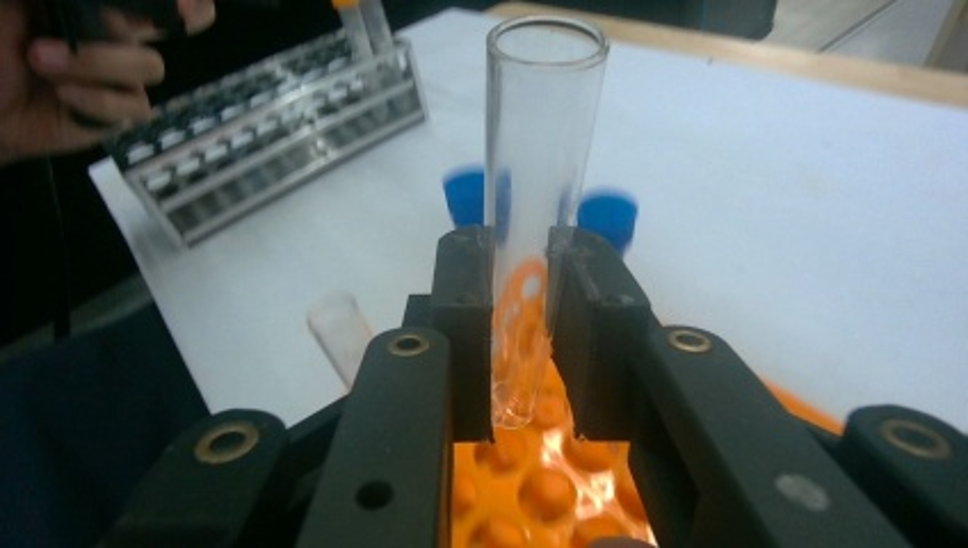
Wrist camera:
> Give the true size of the metal rack along its longest axis. Reply in plain English.
Approximately 0.241 m.
